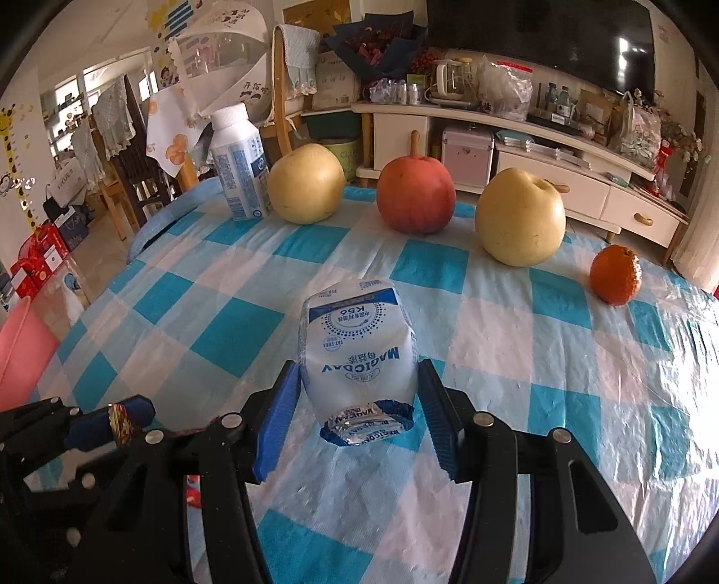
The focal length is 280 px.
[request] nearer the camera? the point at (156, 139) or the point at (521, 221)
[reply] the point at (521, 221)
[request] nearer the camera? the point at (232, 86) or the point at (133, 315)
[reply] the point at (133, 315)
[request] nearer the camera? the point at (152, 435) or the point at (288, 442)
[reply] the point at (152, 435)
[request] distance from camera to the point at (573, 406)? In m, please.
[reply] 0.120 meters
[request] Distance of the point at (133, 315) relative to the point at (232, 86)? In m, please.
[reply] 1.080 meters
